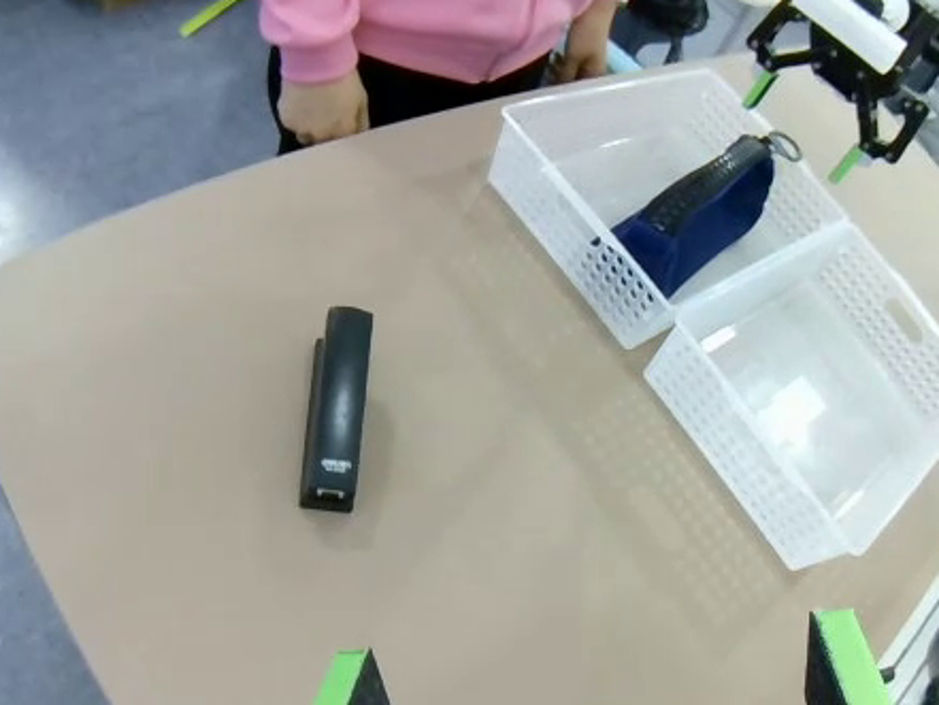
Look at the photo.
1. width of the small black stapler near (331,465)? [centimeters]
Roughly 3.1 centimeters.
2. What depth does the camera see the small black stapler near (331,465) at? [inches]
Roughly 16.8 inches.
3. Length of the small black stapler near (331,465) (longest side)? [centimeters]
Roughly 12.1 centimeters.
